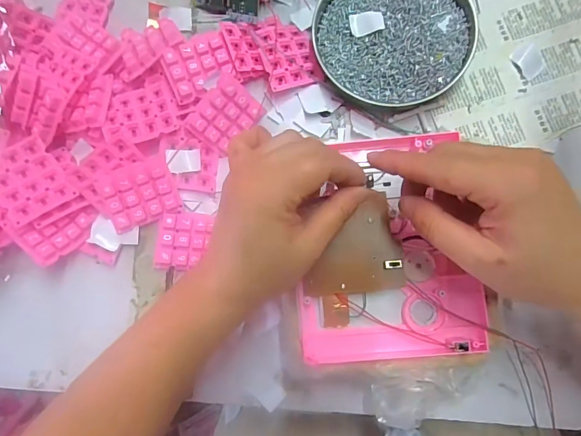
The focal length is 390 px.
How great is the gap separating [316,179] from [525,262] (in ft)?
0.38

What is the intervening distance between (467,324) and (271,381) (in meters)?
0.16

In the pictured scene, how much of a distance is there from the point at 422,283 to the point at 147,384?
203 millimetres

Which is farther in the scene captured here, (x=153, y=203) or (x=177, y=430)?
(x=177, y=430)

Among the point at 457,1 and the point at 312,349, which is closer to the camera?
the point at 312,349

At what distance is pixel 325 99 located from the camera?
0.35 meters

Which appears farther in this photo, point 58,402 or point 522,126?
point 522,126

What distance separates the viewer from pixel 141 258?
0.34 metres

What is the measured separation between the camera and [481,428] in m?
0.35

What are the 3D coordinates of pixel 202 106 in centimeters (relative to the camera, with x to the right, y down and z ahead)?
(-7.6, -9.6, 33.5)

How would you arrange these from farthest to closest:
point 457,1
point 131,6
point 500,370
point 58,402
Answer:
1. point 131,6
2. point 457,1
3. point 500,370
4. point 58,402

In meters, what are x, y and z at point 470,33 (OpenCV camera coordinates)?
(0.154, -0.157, 0.330)

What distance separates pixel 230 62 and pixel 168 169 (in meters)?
0.11

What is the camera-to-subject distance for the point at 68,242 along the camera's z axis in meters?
0.32

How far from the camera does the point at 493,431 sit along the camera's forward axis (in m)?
0.35

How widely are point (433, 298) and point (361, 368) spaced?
75mm

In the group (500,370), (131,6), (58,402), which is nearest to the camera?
(58,402)

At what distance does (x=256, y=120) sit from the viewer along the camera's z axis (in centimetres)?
34.6

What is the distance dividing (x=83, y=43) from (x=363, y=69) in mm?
250

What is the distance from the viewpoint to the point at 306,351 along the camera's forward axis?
0.964ft

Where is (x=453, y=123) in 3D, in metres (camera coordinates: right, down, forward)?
(0.143, -0.082, 0.338)

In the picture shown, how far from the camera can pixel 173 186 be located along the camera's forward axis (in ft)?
1.08

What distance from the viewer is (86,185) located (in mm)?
317
